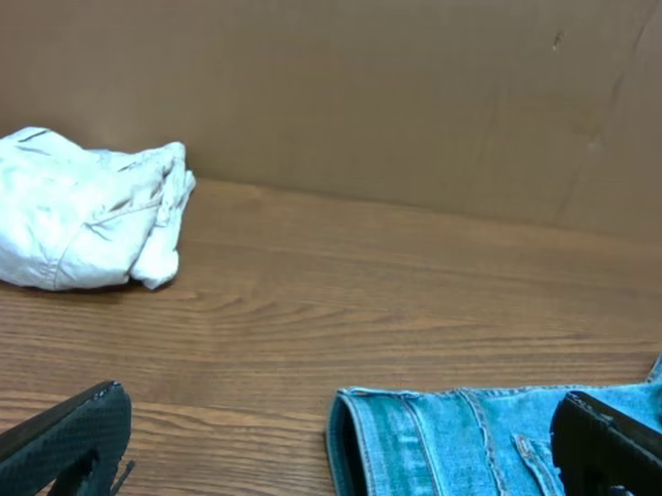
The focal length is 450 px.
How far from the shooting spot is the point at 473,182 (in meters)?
0.620

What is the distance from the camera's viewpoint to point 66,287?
1.178 ft

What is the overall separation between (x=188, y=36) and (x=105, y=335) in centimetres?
36.6

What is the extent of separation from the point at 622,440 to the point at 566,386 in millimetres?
311

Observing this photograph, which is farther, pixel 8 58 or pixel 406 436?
pixel 8 58

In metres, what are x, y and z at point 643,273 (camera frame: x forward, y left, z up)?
(0.566, -0.408, -0.033)

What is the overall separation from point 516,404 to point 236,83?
469mm

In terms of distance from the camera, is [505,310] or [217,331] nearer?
[217,331]

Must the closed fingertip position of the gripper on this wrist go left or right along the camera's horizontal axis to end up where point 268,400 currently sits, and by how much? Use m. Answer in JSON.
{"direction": "left", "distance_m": 0.045}

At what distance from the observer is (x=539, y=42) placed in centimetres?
52.5

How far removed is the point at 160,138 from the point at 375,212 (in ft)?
0.984

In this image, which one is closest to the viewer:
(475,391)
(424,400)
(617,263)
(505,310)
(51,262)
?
(424,400)

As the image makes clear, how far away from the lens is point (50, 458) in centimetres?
7.1

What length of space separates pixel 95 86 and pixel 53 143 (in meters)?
0.088

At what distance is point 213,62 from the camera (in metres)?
0.543

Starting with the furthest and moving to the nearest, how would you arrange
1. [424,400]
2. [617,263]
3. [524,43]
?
[617,263], [524,43], [424,400]

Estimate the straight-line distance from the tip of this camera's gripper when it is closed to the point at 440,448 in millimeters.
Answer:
177

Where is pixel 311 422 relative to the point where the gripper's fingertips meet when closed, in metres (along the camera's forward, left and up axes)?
(0.201, 0.015, -0.081)

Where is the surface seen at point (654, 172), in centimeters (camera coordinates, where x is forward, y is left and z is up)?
(61.1, -45.7, 10.6)

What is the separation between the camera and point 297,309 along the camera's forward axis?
39.9 centimetres

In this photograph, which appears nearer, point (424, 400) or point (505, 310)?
point (424, 400)

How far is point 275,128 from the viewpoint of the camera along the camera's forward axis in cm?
58.5

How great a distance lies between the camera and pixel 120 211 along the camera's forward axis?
395 millimetres

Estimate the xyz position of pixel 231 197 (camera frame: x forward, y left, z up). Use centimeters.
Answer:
(57.8, 12.7, 6.4)

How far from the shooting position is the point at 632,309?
1.584 feet

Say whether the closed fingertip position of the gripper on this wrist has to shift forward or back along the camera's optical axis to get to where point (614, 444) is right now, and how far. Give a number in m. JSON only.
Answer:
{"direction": "back", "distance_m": 0.021}

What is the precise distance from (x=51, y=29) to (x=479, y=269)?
0.568 m
